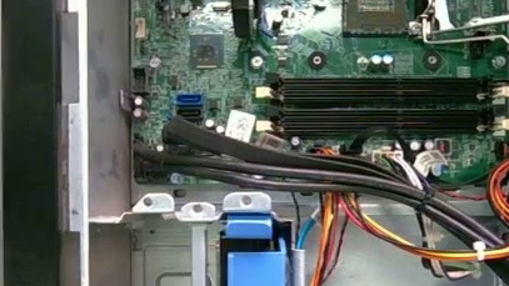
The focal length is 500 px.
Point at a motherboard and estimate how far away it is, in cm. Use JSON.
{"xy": [278, 34], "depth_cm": 32.0}
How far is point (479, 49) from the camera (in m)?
0.31
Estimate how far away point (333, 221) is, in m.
0.27
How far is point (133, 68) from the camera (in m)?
0.31
